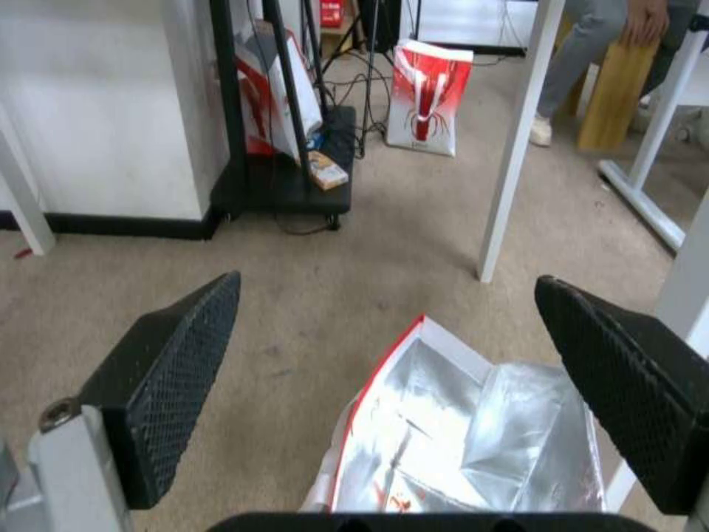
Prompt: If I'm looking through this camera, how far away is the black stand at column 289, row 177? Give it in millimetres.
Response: approx. 1140 mm

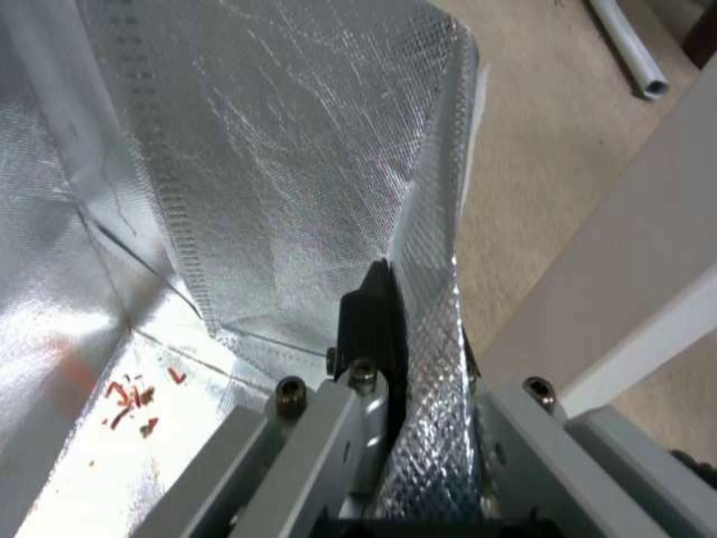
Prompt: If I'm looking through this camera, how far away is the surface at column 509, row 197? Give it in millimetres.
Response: approx. 505 mm

